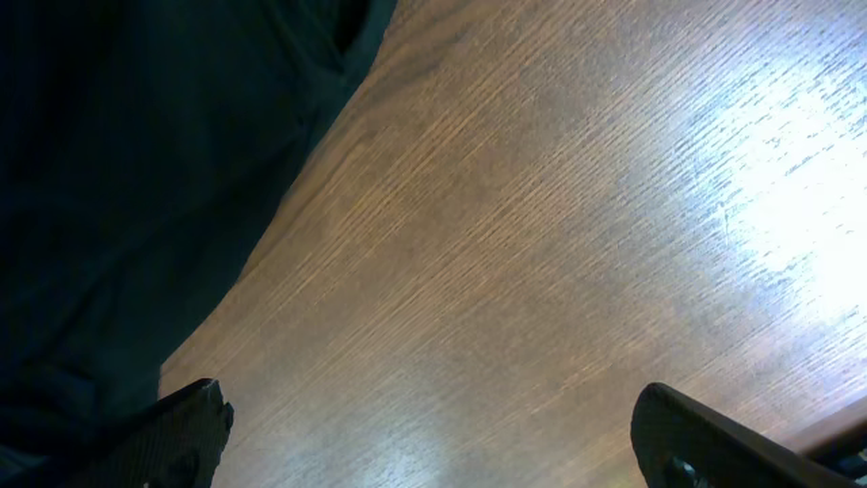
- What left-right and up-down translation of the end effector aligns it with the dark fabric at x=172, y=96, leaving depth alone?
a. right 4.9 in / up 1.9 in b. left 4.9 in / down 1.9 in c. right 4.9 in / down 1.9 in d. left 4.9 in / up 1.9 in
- d
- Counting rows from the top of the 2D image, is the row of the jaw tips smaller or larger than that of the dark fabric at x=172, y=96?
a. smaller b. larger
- b
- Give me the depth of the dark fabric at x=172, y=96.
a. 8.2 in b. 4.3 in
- a
